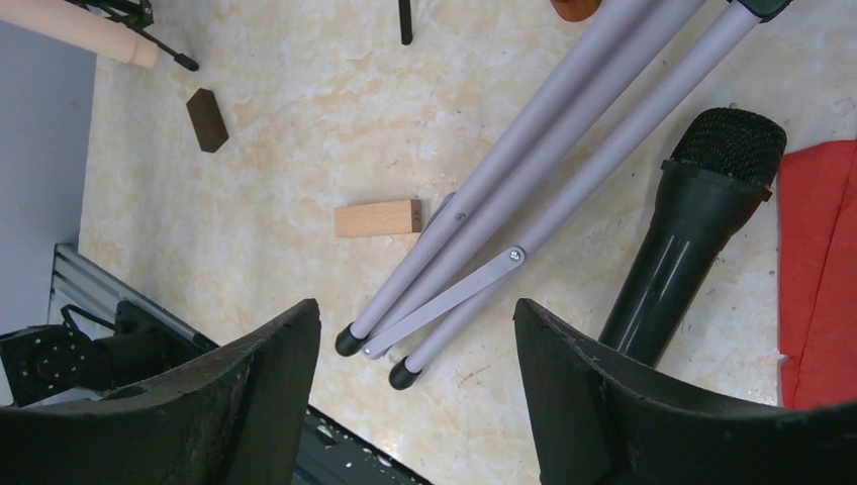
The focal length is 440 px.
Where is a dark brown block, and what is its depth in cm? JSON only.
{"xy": [203, 110], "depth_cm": 44.5}
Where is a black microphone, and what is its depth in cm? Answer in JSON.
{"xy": [722, 166], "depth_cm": 20.0}
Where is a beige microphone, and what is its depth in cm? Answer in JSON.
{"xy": [90, 25], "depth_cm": 36.5}
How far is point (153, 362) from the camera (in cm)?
47.9
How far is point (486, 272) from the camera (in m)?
0.25
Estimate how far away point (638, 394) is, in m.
0.07
